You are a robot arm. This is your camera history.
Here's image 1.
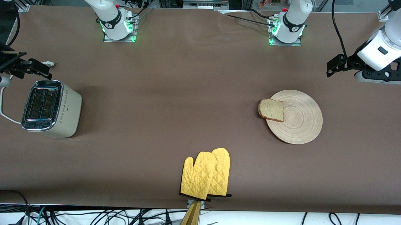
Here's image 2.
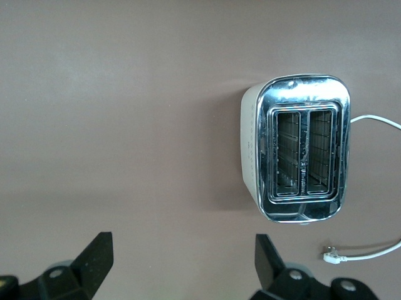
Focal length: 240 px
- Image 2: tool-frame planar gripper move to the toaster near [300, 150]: Right by 17.8 centimetres, up by 3.2 centimetres.
